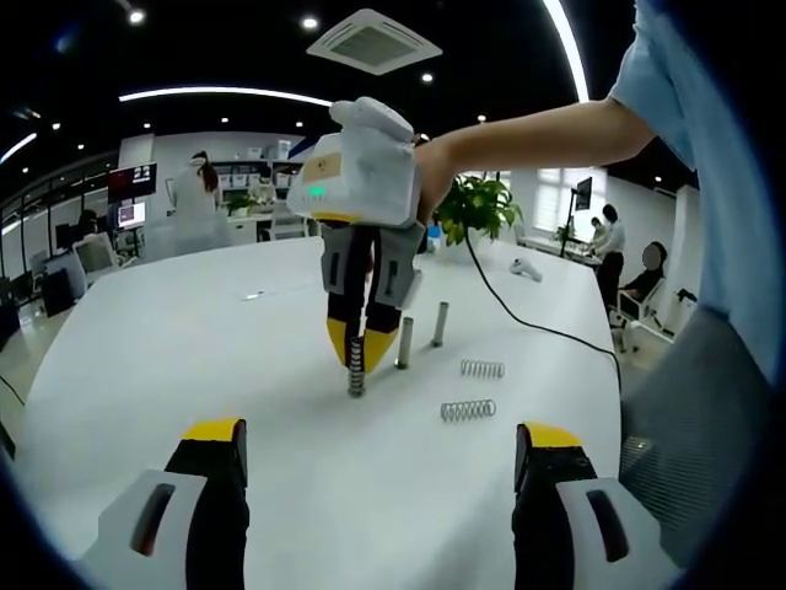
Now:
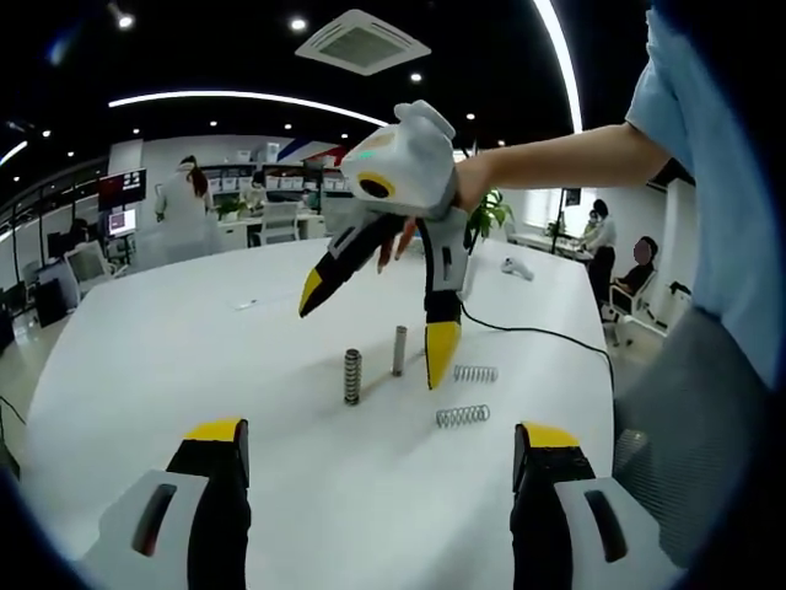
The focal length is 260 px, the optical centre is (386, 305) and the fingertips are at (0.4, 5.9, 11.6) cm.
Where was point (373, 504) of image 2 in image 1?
[373, 499]
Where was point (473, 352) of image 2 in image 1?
[480, 347]
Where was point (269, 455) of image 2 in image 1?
[270, 449]
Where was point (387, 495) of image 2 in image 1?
[387, 490]
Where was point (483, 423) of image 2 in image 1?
[488, 418]
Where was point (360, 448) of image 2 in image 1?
[362, 441]
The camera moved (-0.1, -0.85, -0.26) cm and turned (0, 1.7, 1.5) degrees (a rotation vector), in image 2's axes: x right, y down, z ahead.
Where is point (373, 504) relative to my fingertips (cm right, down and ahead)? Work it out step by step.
In image 1: (373, 499)
Lens distortion: too large to triangulate
Estimated depth ≈ 14.2 cm
Right of the camera ≈ -0.9 cm
Down from the camera ≈ 13.8 cm
Offset = (right, down, depth) - fingertips = (-0.9, 13.8, 14.2) - (0.4, 5.9, 11.6) = (-1.3, 7.9, 2.6) cm
Would the fingertips close on that exact spot? no
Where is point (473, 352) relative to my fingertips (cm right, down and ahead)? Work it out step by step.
In image 1: (480, 347)
Lens distortion: small
Without the rotation = (480, 347) rotated by (0, -1.7, -1.5) degrees = (472, 344)
Parallax in y = 344 - 352 = -8 px, too small to triangulate
Estimated depth ≈ 34.3 cm
Right of the camera ≈ 12.1 cm
Down from the camera ≈ 6.5 cm
Offset = (right, down, depth) - fingertips = (12.1, 6.5, 34.3) - (0.4, 5.9, 11.6) = (11.7, 0.6, 22.7) cm
Would the fingertips close on that exact spot? no
